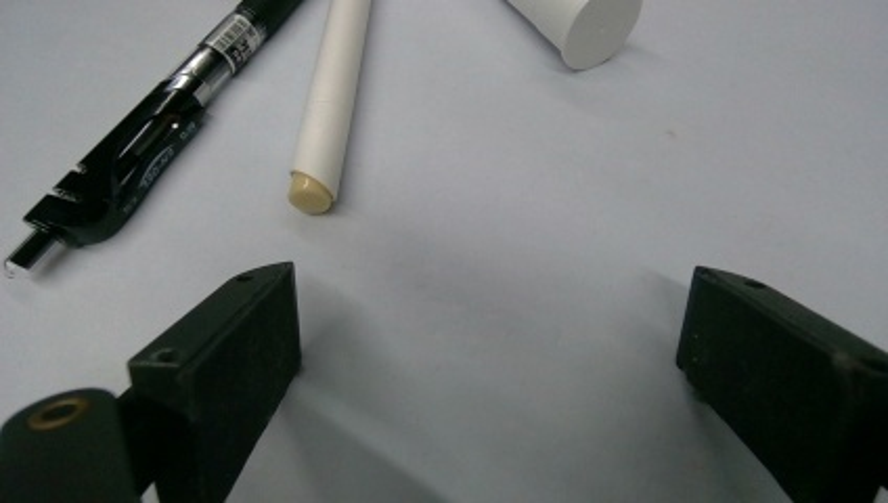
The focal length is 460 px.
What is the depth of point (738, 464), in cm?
9.0
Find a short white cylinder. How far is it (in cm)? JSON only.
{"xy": [576, 22], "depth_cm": 12.6}
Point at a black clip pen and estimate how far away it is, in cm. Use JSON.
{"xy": [147, 135], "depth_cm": 11.9}
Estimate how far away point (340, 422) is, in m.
0.094
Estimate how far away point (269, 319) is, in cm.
7.4
